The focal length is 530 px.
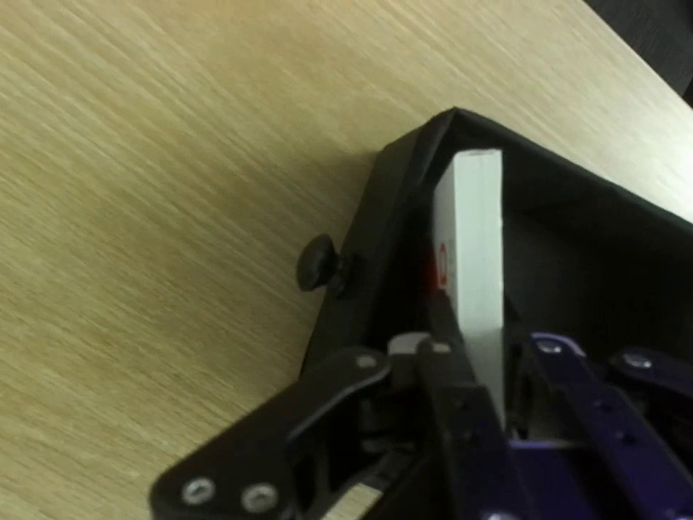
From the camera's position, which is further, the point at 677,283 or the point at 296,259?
the point at 677,283

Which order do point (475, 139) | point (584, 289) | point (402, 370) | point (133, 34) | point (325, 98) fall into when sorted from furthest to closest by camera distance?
point (584, 289), point (325, 98), point (133, 34), point (475, 139), point (402, 370)

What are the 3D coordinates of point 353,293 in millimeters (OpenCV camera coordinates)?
(3, 12, 191)

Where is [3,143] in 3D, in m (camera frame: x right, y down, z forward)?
(-0.126, -0.043, 0.202)

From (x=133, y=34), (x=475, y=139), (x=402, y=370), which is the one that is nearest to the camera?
(x=402, y=370)

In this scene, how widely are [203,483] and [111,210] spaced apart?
6.08 inches

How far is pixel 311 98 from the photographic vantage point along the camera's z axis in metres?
0.240

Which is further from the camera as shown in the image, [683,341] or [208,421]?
[683,341]

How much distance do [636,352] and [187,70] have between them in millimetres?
196

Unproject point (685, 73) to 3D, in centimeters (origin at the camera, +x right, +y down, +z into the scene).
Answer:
(92.0, -50.7, 139.6)

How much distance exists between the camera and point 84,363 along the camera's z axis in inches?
8.13

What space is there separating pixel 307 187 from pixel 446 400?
0.155 meters

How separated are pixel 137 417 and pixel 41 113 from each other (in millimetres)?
122

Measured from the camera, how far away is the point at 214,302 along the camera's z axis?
0.729ft

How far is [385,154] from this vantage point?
9.19 inches

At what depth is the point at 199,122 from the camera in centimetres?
22.4

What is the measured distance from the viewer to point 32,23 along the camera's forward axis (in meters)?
0.207

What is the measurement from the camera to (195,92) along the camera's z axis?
0.224 metres

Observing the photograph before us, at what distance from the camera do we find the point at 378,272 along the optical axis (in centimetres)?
18.2

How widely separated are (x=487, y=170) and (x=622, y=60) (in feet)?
0.690

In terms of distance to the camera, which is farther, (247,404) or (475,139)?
(247,404)

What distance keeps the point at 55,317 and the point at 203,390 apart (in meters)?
0.062

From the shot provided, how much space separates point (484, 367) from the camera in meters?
0.142
